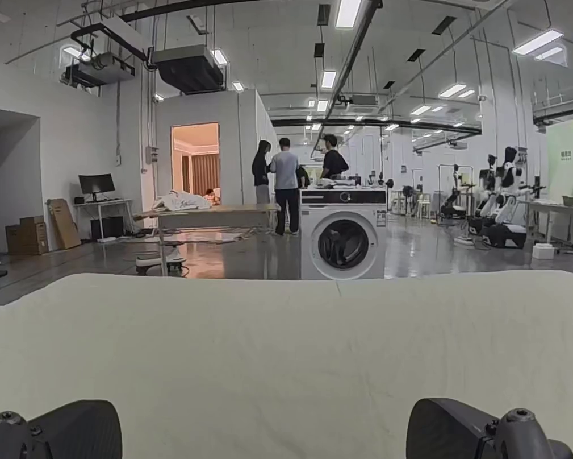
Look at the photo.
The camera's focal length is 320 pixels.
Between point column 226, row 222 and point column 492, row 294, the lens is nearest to point column 492, row 294.
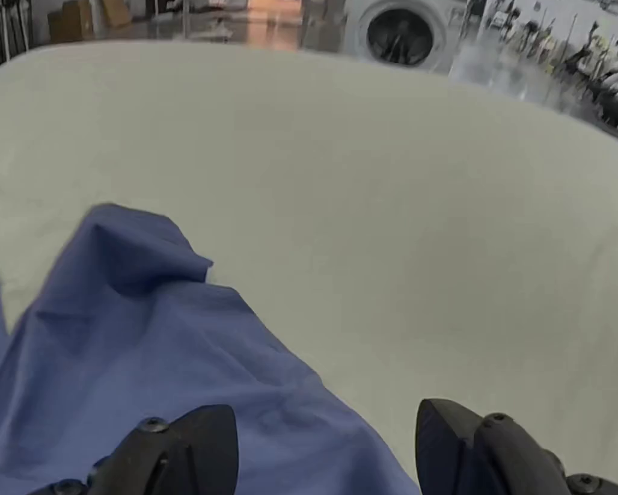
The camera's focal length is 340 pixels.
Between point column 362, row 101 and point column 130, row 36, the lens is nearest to point column 362, row 101.
